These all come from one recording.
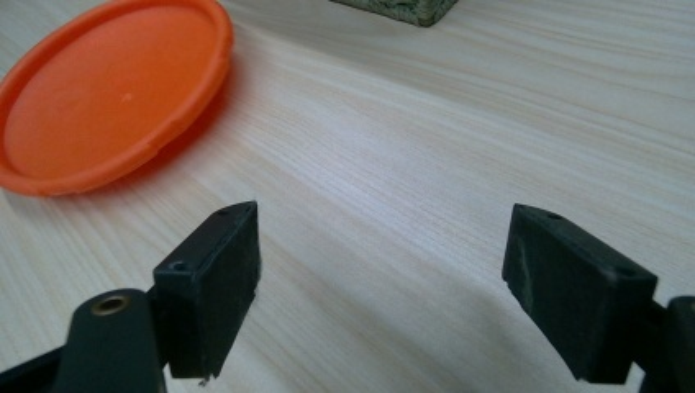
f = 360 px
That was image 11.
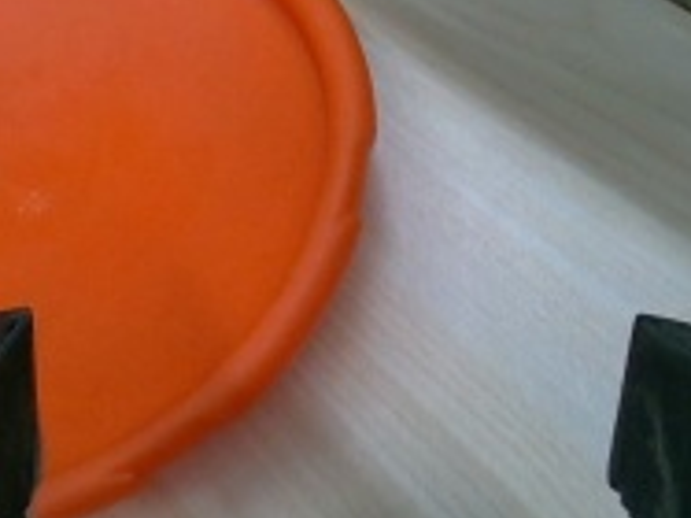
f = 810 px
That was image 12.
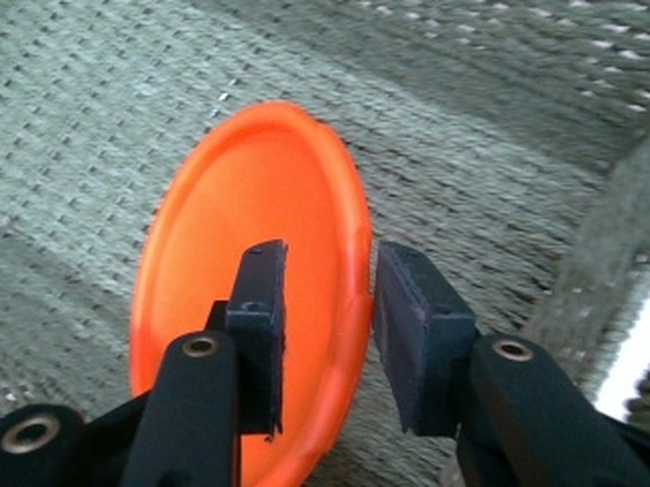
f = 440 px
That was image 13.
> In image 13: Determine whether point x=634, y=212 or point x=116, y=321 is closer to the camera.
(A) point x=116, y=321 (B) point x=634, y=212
(B)
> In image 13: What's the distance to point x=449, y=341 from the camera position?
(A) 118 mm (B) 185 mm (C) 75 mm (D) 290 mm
(C)
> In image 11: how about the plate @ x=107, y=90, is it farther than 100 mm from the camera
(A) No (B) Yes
(B)
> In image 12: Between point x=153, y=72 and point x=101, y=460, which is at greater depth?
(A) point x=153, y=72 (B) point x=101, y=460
(A)
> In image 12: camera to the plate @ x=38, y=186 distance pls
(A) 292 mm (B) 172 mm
(B)
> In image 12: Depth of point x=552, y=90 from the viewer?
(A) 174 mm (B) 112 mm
(A)
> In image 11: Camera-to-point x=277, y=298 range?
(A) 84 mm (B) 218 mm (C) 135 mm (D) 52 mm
(C)
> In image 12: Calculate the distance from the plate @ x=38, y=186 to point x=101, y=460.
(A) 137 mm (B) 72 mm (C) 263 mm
(B)
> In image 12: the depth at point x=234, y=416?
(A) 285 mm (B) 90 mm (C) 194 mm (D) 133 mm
(D)
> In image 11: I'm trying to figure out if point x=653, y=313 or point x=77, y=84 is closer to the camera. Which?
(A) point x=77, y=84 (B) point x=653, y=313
(B)
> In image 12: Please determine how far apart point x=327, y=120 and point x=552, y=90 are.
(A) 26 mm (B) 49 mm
(B)
